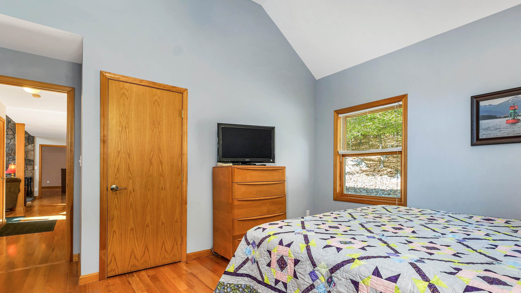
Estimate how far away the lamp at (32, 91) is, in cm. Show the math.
Edge pixels: (23, 89), (39, 91)
Real span ≈ 26.5 cm
Span in the image = √((39 - 23)² + (91 - 89)²) = 16 px
Focal length ≈ 230 px
Depth = focal length × real span / span in the image = 230 × 26.5 / 16 = 380.9 cm
